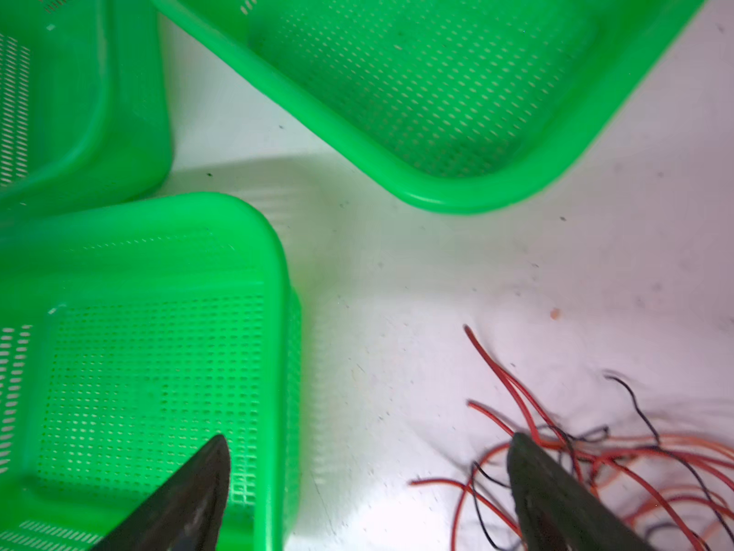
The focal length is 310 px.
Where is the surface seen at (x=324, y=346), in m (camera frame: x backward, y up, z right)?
(-0.257, -0.056, -0.036)

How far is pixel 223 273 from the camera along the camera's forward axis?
0.910 feet

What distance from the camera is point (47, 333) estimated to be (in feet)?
1.077

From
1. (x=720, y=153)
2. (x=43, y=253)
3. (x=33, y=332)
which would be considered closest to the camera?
(x=720, y=153)

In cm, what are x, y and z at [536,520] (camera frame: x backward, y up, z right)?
(-8.1, -5.9, 4.4)

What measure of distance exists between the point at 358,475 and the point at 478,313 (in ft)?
0.477

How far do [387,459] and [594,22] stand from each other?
353 millimetres

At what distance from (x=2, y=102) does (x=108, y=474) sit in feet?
1.443

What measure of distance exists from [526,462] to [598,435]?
0.167m

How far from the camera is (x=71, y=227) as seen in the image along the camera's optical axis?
0.219 metres

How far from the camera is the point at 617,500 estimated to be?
193mm

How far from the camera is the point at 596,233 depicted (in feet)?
0.724

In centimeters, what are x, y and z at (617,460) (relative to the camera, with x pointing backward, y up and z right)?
(-19.6, -10.9, 15.8)

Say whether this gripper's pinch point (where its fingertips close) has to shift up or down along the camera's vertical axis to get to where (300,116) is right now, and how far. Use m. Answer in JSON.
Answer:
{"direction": "up", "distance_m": 0.140}

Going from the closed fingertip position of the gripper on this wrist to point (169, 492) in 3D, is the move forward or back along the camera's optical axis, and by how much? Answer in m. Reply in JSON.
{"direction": "back", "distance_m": 0.024}

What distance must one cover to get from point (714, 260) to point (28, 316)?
593 mm

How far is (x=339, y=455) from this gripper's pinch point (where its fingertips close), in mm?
167

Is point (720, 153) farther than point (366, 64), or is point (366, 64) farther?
point (366, 64)

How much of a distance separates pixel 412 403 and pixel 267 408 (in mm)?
116

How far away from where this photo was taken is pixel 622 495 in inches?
7.59

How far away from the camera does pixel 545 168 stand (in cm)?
14.5

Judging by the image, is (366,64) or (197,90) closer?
(366,64)

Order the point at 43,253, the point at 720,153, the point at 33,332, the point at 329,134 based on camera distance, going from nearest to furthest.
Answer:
the point at 329,134, the point at 720,153, the point at 43,253, the point at 33,332

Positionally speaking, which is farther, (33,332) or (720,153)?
(33,332)

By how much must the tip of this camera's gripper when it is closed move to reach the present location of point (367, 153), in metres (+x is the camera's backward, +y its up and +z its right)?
(-0.074, 0.113, 0.002)

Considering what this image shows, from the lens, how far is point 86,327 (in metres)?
0.320

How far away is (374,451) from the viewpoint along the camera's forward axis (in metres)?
0.233
